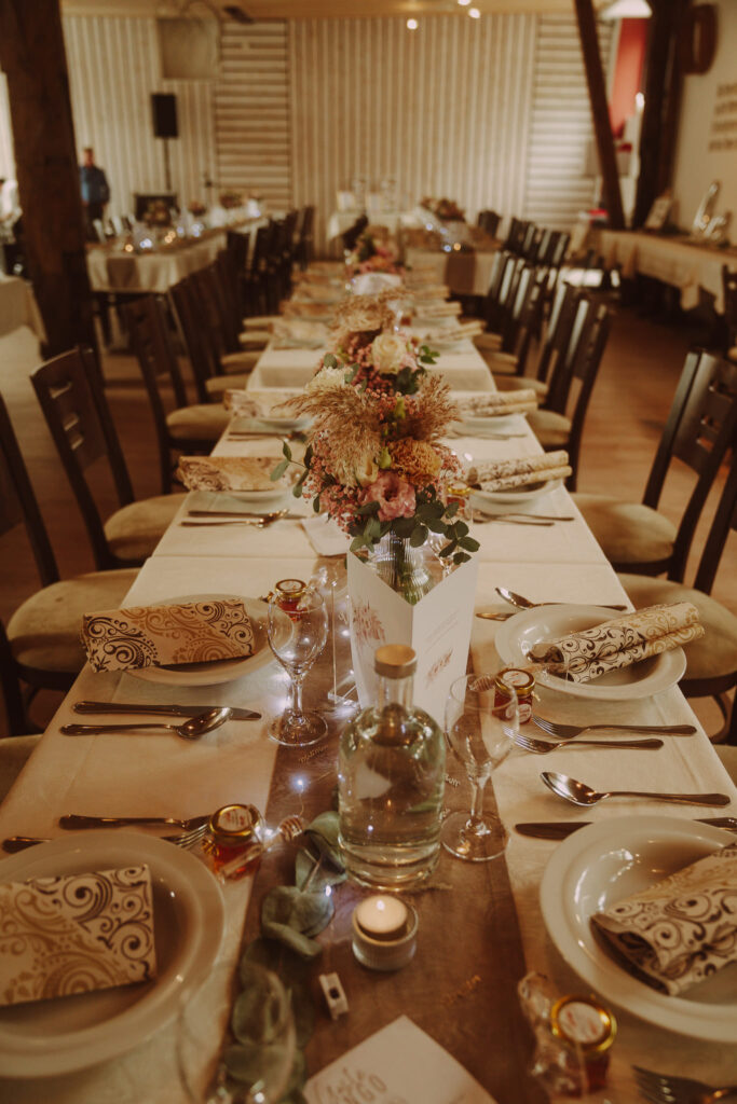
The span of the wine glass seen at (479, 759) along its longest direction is 0.18 metres.
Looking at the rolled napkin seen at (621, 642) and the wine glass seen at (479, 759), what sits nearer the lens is the wine glass.
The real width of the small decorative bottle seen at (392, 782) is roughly 0.10 metres.
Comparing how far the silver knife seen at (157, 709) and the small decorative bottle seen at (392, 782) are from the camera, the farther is the silver knife.
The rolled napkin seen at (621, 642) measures 0.06 metres across.
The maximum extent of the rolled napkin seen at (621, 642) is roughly 0.20 metres.
